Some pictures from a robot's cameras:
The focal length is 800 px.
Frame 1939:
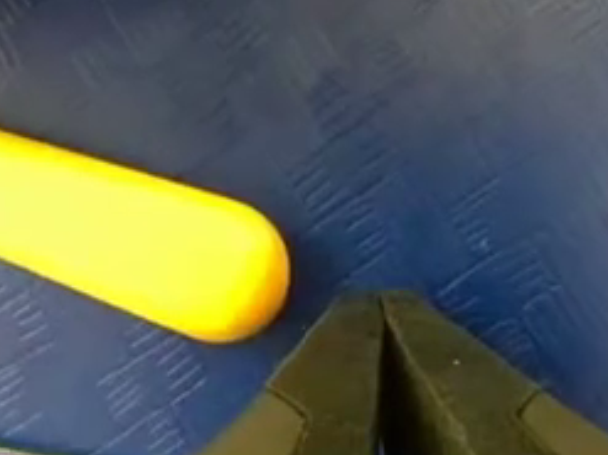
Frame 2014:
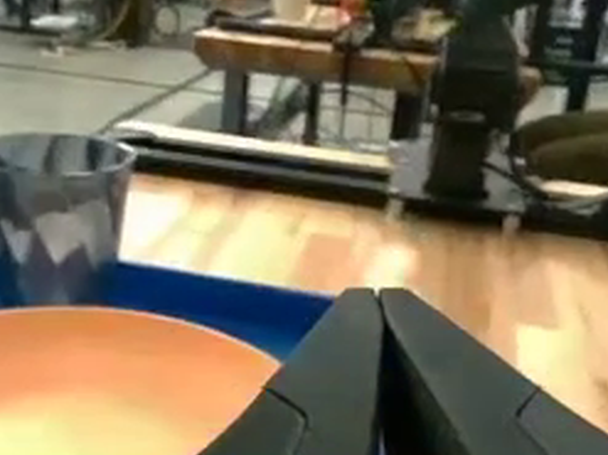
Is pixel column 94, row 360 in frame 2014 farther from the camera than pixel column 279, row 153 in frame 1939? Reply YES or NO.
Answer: YES.
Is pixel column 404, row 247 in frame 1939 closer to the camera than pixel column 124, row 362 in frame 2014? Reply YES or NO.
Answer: YES.
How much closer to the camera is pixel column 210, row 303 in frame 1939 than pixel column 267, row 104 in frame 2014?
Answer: 220.8 centimeters.
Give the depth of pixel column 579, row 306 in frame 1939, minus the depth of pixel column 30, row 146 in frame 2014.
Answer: -35.9 centimeters.
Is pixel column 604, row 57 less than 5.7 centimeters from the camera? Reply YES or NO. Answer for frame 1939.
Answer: NO.
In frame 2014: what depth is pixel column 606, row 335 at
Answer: 56.3 centimeters.
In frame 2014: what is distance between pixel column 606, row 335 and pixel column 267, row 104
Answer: 183.4 centimeters.
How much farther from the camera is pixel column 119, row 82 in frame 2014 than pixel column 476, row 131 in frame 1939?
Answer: 457.7 centimeters.
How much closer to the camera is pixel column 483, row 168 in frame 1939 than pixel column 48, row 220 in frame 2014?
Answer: 31.4 centimeters.
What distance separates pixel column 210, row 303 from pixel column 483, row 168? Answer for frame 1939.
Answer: 4.3 centimeters.
